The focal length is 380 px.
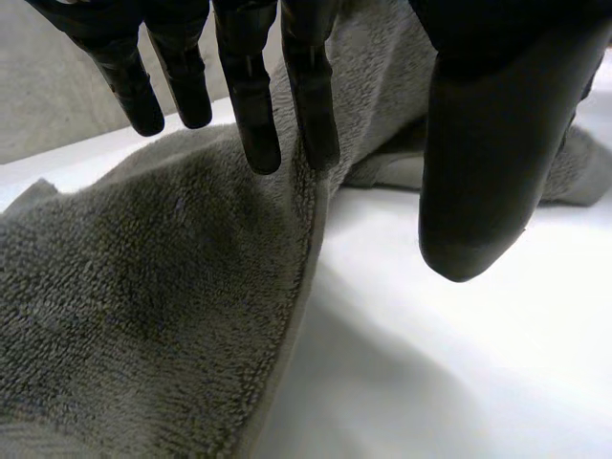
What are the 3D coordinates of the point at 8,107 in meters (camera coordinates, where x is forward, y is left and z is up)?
(0.559, 0.449, 0.188)

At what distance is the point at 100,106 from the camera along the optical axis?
62.5 cm

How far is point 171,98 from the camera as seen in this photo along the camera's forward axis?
0.681 meters

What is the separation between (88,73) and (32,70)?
0.073 meters

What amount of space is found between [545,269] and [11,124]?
2.333 feet

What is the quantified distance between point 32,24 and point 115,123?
6.62 inches

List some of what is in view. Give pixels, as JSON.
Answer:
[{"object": "towel", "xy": [144, 288]}]

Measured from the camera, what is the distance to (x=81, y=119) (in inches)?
24.27

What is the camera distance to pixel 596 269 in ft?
0.680

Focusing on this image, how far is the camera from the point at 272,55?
754 mm

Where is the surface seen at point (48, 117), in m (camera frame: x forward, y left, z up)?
(0.590, 0.410, 0.184)

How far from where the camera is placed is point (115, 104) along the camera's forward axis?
0.637m

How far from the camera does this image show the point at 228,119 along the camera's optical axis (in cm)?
60.1

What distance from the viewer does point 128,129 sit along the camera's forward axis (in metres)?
0.632
